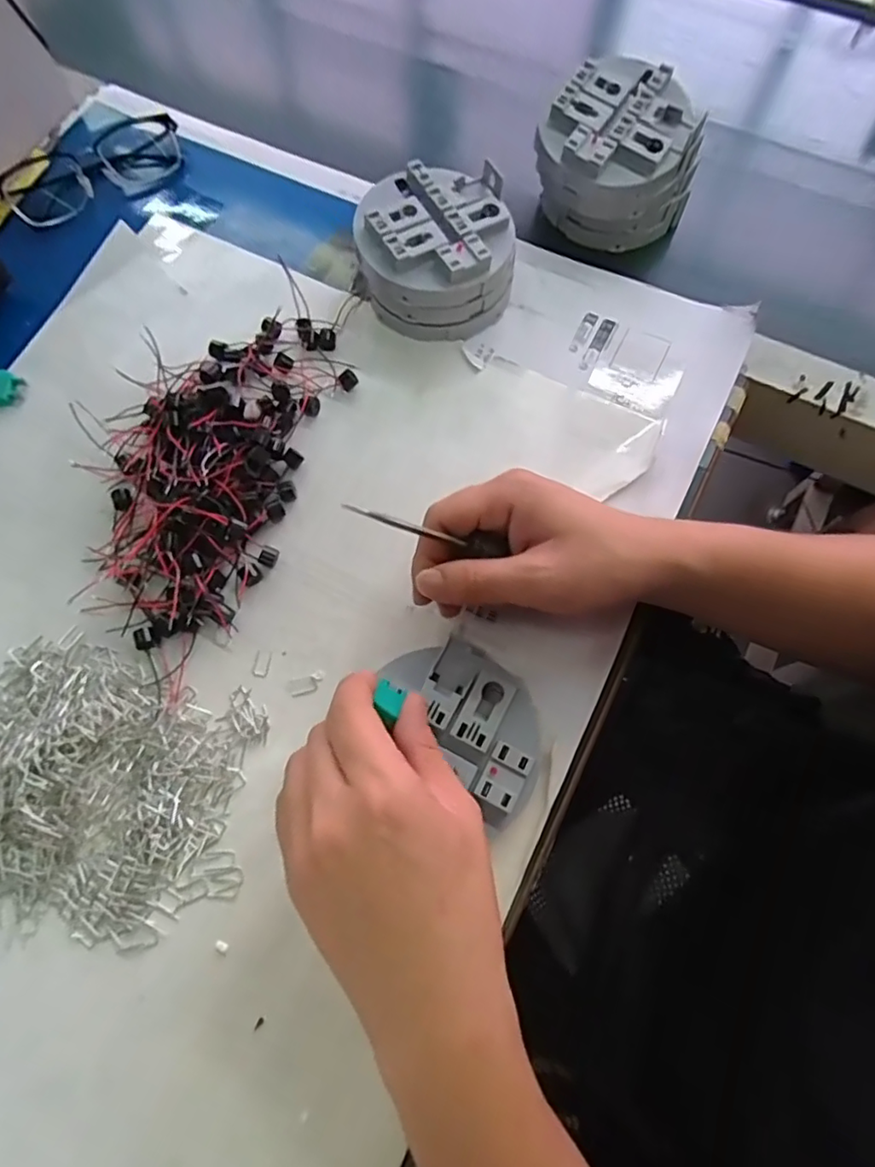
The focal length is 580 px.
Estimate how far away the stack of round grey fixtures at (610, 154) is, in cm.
41.3
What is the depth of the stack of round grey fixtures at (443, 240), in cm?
39.7
